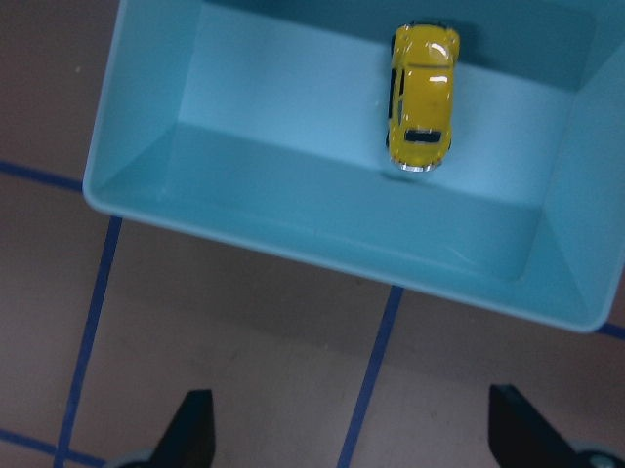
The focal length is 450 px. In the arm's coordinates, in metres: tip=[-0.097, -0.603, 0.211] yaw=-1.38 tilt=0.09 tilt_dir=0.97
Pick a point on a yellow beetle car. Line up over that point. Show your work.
Yellow beetle car: pixel (426, 49)
Where the gripper would land: (347, 296)
Gap right in the image ≈ 0.060 m
Gap up in the image ≈ 0.185 m
Image right, in the arm's axes = (cos(yaw), sin(yaw)) = (cos(-1.38), sin(-1.38)) = (0.190, -0.982)
Image up, in the arm's axes = (-sin(yaw), cos(yaw)) = (0.982, 0.190)
Move = gap right · image right + gap up · image up = 0.060 · (0.190, -0.982) + 0.185 · (0.982, 0.190) = (0.193, -0.024) m
New position = tip + move = (-0.097, -0.603) + (0.193, -0.024) = (0.096, -0.627) m
Distance to move = √(0.193² + (-0.024)²) = 0.194 m
Lined up before the move (within 0.02 m)? 0.194 ≥ 0.02, so no
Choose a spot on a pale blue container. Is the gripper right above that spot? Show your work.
Pale blue container: pixel (239, 134)
Where the gripper would land: (347, 296)
Gap right in the image ≈ -0.083 m
Gap up in the image ≈ 0.135 m
Image right, in the arm's axes = (cos(yaw), sin(yaw)) = (cos(-1.38), sin(-1.38)) = (0.190, -0.982)
Image up, in the arm's axes = (-sin(yaw), cos(yaw)) = (0.982, 0.190)
Move = gap right · image right + gap up · image up = -0.083 · (0.190, -0.982) + 0.135 · (0.982, 0.190) = (0.117, 0.107) m
New position = tip + move = (-0.097, -0.603) + (0.117, 0.107) = (0.020, -0.496) m
Distance to move = √(0.117² + 0.107²) = 0.159 m
Lined up (within 0.02 m)? 0.159 ≥ 0.02, so no
